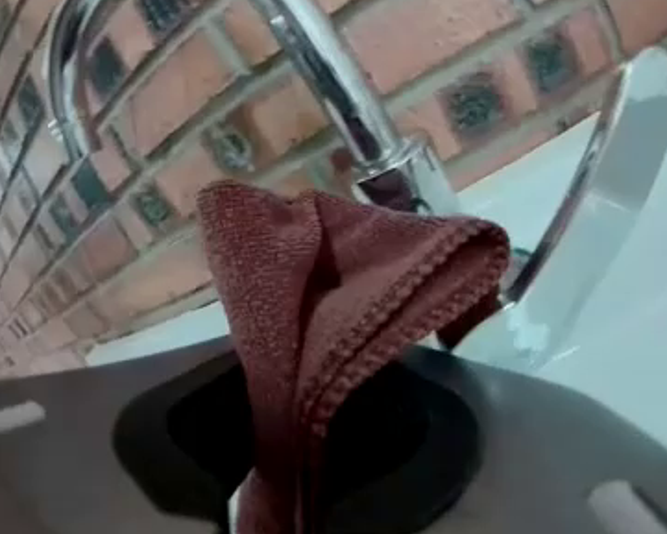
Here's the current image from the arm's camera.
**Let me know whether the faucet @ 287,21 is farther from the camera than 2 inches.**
yes

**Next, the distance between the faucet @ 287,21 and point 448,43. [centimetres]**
11.4 centimetres

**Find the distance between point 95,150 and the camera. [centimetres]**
10.6 centimetres

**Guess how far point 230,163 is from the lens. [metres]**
0.188 metres

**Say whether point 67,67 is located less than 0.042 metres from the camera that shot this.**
no

